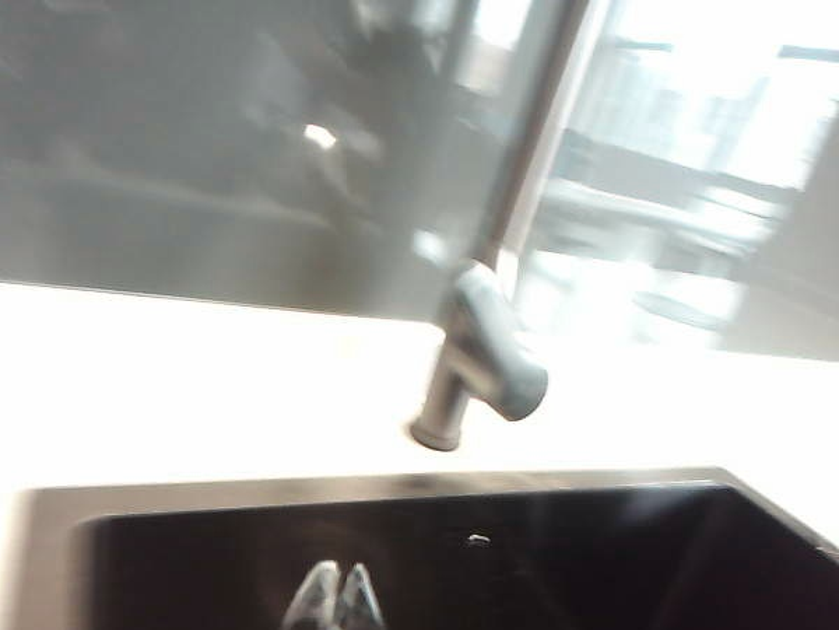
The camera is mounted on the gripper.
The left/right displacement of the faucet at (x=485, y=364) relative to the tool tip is 5.4 centimeters to the right.
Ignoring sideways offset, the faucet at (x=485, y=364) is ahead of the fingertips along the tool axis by 24.1 centimeters.
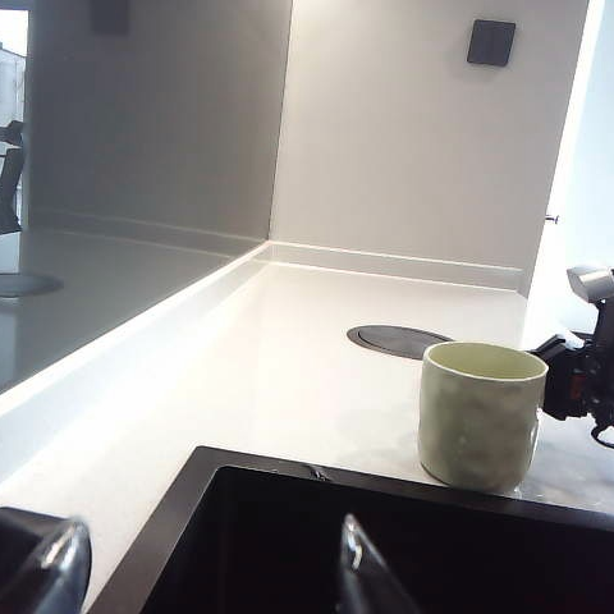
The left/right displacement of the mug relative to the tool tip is 15.9 centimeters to the right.
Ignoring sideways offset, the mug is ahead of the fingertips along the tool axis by 27.5 centimeters.
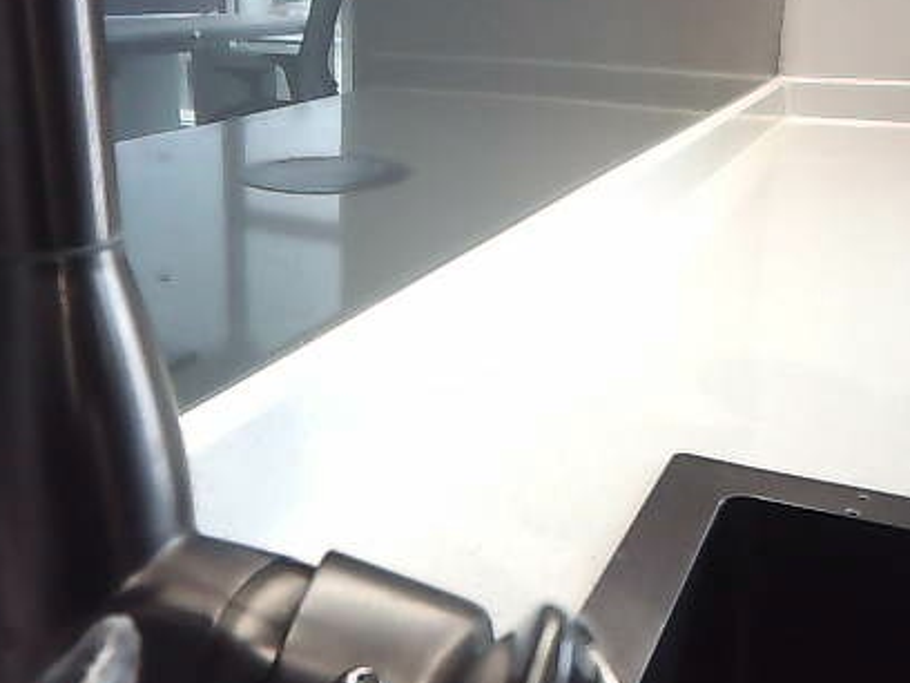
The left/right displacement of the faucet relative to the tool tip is 0.6 centimeters to the left.
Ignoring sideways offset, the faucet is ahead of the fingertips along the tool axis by 3.1 centimeters.
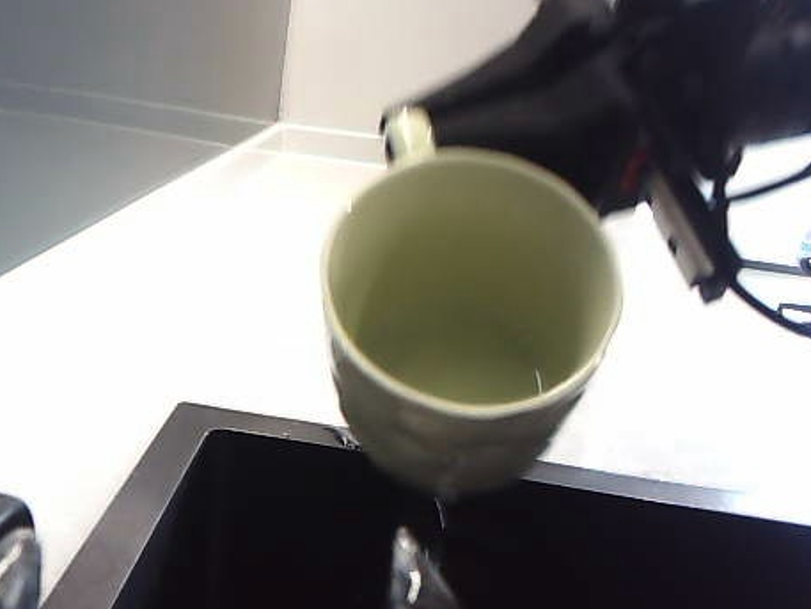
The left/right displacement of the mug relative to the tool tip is 7.5 centimeters to the right.
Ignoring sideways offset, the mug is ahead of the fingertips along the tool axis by 19.4 centimeters.
